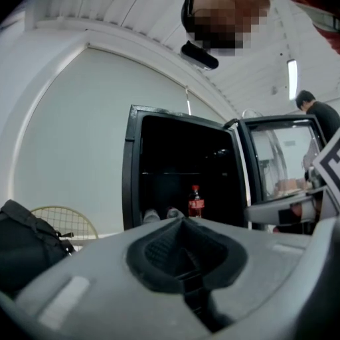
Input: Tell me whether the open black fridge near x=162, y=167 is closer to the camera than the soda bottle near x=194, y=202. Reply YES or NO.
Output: NO
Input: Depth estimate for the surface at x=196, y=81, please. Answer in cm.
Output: Maybe 143.6 centimetres.
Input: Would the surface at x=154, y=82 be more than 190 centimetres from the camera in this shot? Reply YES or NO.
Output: NO
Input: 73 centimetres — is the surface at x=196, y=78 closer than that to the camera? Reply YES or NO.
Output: NO
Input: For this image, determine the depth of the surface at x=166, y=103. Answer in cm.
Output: The surface at x=166, y=103 sits about 117.7 centimetres away.
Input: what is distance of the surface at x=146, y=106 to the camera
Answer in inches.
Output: Somewhere near 9.8 inches.
